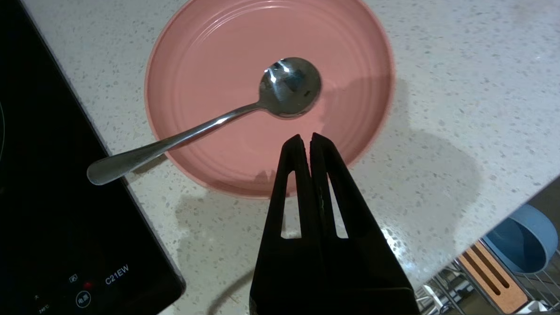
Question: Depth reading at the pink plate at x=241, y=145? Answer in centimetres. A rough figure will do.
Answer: 25

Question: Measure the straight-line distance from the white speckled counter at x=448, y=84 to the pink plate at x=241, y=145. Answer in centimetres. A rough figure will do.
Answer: 18

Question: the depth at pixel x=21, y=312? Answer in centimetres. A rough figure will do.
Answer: 22

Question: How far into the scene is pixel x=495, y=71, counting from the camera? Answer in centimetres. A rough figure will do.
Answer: 25

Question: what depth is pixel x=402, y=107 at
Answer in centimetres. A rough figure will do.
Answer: 25

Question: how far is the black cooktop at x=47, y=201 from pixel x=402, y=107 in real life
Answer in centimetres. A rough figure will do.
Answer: 31

